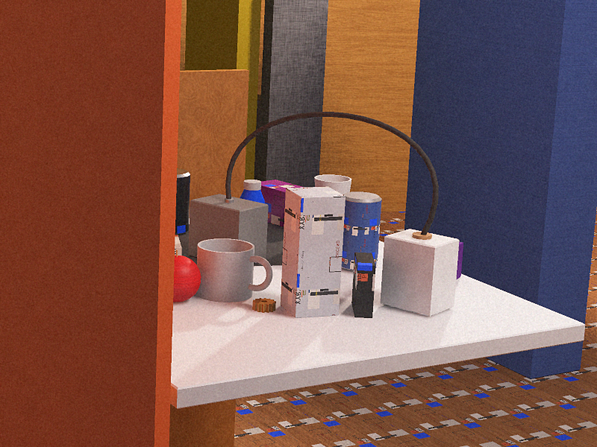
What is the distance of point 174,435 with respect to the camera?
9.559ft

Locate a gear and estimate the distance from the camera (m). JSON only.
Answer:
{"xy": [263, 305], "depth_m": 1.969}

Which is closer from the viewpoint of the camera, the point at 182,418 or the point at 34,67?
the point at 34,67

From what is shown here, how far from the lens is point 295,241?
1.939 metres

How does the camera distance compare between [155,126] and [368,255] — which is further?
[368,255]

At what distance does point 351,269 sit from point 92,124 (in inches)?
24.74

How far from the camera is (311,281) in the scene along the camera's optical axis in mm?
1948

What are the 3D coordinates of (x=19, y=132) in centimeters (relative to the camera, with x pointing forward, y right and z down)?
(195.2, -40.2, -13.1)

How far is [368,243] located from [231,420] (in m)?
0.922

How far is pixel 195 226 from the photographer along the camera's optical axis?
223.6 cm

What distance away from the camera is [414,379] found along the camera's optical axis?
363.2 centimetres

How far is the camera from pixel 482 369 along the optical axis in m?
3.736

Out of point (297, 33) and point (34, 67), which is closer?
point (34, 67)

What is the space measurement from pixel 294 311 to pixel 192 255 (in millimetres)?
347

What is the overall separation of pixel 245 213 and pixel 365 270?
1.003 feet

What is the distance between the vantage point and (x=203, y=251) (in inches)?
79.17

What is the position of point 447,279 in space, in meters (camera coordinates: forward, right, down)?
(2.006, 0.220, 0.082)

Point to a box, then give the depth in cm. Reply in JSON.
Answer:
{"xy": [312, 252], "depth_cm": 193.7}

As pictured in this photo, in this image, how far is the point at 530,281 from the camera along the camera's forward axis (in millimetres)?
3642
